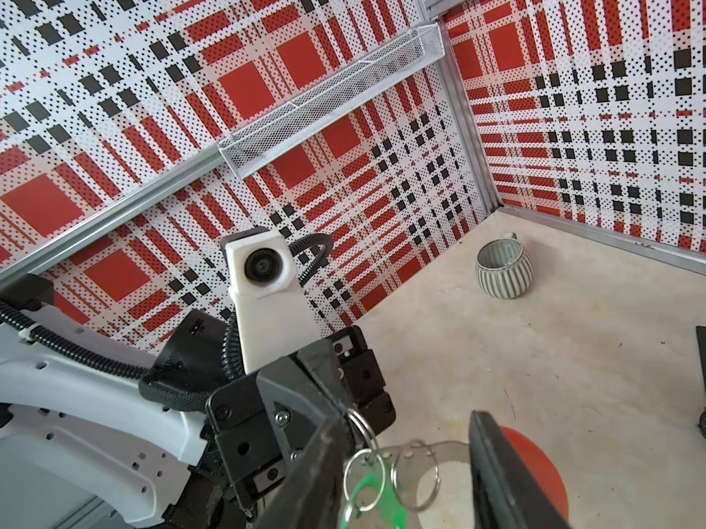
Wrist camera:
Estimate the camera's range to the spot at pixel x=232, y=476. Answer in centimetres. About 19.6 cm
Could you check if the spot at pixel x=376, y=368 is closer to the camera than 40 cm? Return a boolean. True
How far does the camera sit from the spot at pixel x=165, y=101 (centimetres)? About 60.0 cm
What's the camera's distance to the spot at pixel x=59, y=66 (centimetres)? About 55.2 cm
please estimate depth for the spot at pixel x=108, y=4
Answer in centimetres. About 54.3 cm
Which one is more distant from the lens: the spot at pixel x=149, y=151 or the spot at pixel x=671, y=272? The spot at pixel x=149, y=151
